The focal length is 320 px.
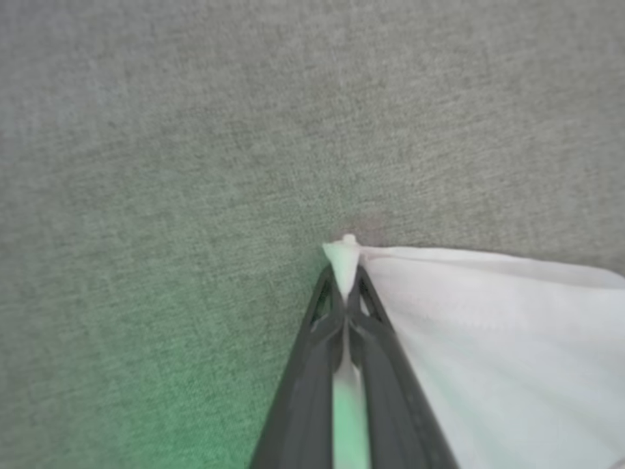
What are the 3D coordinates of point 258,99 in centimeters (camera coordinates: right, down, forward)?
(-1.8, -4.6, 11.1)

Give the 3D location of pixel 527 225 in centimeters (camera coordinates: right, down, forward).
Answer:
(7.8, -0.3, 10.9)

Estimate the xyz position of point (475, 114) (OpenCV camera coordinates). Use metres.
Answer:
(0.058, -0.043, 0.108)

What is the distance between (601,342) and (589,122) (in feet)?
0.271

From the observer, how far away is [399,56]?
0.108 meters

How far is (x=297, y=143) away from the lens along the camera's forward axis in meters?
0.111

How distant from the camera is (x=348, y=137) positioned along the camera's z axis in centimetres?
11.0

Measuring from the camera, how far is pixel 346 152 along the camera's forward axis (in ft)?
0.361

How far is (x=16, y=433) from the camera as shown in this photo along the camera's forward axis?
12.4 cm

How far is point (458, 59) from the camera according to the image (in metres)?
0.107

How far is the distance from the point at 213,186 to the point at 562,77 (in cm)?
13.3

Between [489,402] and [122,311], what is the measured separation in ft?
0.439

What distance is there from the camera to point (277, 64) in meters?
0.110

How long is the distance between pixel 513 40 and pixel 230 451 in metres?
0.181

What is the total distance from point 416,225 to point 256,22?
91 millimetres

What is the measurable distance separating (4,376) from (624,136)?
0.809 feet

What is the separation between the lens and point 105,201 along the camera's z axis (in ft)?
0.380

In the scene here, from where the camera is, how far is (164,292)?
0.116 m
